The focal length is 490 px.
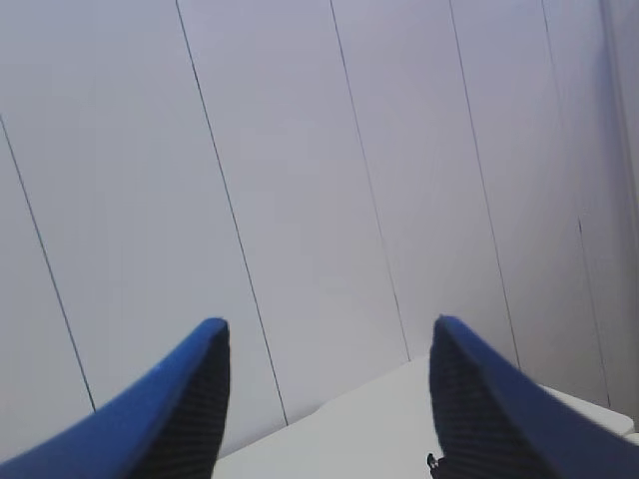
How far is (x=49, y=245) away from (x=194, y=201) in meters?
0.299

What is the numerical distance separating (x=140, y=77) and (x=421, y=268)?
88.1cm

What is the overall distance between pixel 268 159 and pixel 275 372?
52.9 cm

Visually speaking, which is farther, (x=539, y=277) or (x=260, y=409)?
(x=539, y=277)

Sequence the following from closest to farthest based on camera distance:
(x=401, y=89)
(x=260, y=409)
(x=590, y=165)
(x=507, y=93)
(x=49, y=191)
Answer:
(x=49, y=191) < (x=260, y=409) < (x=401, y=89) < (x=507, y=93) < (x=590, y=165)

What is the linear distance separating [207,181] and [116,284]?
0.971ft

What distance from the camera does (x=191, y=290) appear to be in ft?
3.685

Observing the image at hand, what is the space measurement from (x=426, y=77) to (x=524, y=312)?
2.691ft

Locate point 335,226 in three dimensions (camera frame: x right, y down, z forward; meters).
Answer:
(0.040, 0.009, 1.279)

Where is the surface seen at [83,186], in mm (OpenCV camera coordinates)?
(-485, -75, 1013)

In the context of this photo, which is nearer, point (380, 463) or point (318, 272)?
point (380, 463)

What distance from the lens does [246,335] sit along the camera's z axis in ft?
3.898

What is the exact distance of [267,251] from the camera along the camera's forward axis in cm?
119.9

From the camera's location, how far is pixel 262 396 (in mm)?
1214

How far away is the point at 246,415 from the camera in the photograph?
3.927 ft

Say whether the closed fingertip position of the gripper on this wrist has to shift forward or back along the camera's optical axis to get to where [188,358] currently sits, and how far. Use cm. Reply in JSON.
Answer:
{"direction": "back", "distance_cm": 2.4}

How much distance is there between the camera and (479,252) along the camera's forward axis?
4.936 ft

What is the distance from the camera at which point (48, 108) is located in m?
0.977

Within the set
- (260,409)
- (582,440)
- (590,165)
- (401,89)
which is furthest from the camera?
(590,165)

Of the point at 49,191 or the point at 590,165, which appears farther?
the point at 590,165

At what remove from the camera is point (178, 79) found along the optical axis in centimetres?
108.1

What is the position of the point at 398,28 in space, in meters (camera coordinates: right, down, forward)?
(0.209, -0.521, 1.325)

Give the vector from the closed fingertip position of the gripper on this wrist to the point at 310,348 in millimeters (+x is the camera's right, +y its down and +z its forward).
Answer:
(-30, 293, 1145)

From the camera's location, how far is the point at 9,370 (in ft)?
3.200

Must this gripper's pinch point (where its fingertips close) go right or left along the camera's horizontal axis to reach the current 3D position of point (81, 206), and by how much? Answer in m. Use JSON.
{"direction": "left", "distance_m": 0.492}

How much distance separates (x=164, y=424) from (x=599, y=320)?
6.588 ft

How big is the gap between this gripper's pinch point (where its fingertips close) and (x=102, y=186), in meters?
1.022
